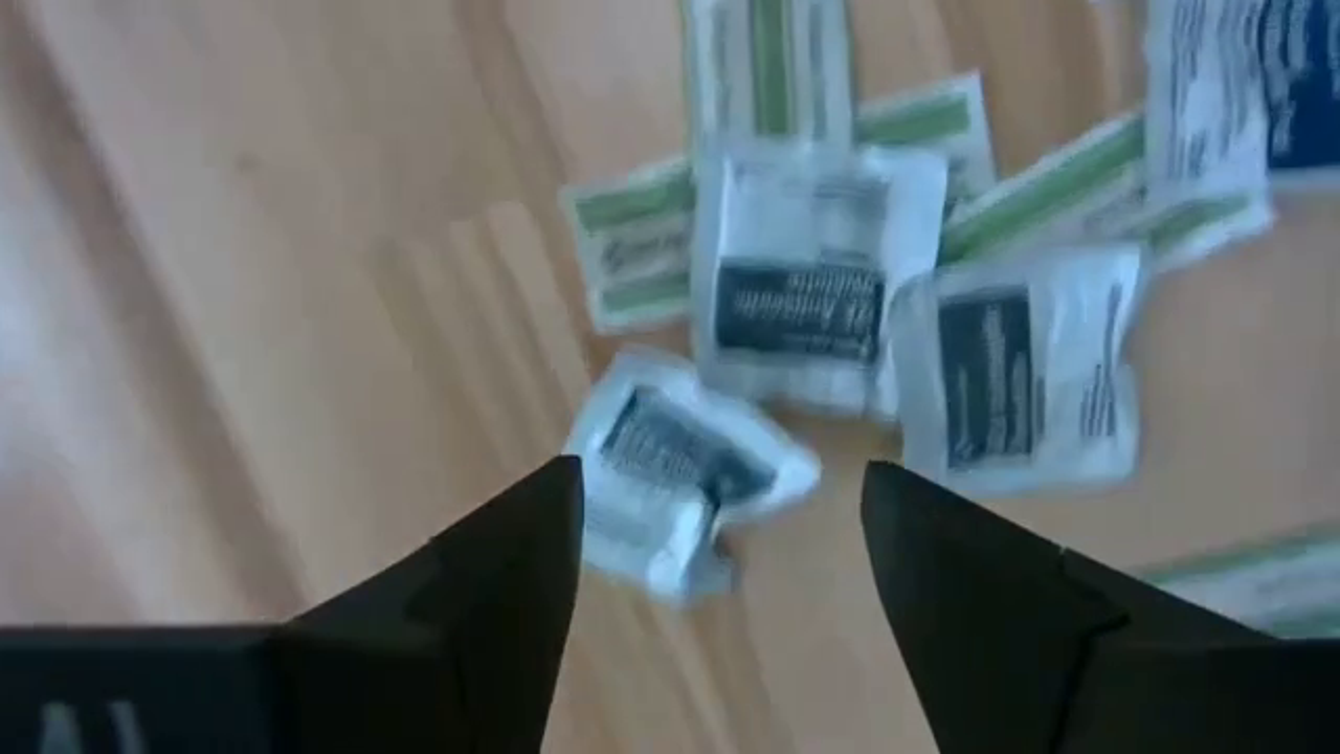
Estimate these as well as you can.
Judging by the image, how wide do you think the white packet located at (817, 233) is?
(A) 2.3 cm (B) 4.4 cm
B
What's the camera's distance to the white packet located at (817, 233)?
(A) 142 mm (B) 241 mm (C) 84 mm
A
